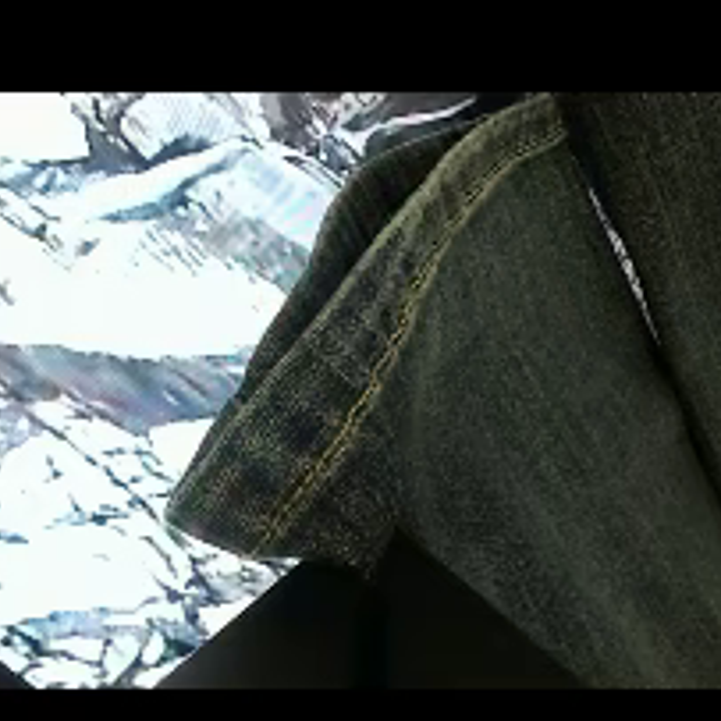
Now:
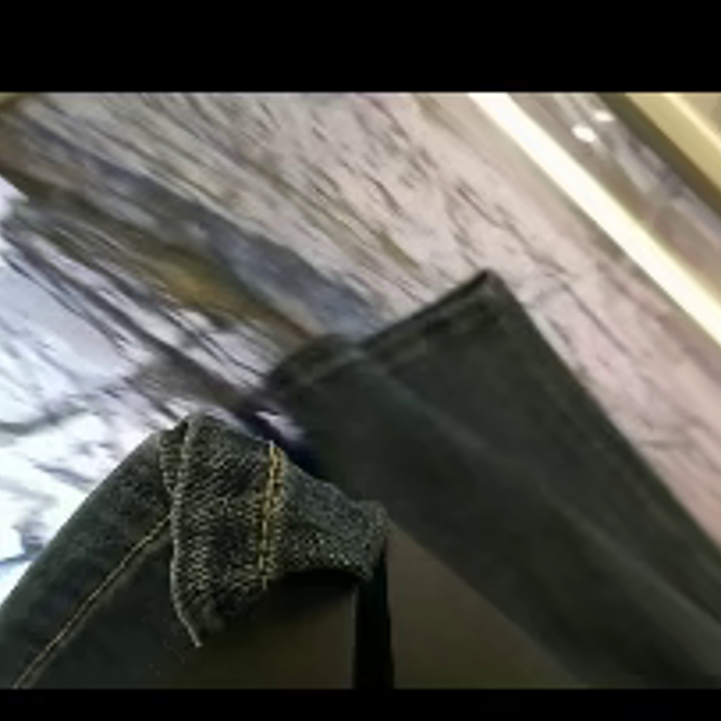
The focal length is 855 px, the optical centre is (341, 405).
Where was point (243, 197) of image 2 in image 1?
out of view
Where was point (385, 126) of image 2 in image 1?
out of view
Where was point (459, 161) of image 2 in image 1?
out of view
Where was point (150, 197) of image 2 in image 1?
out of view
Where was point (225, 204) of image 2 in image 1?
out of view
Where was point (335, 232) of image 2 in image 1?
out of view
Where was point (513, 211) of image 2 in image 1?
out of view
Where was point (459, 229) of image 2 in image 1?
out of view
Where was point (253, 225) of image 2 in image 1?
out of view
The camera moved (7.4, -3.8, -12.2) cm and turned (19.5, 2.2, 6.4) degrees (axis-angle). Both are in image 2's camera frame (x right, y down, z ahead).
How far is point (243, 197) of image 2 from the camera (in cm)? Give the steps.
In image 1: out of view, so can't triangulate
Depth by eye ≈ 52.4 cm
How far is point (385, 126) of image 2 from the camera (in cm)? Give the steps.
In image 1: out of view, so can't triangulate
Depth by eye ≈ 61.7 cm
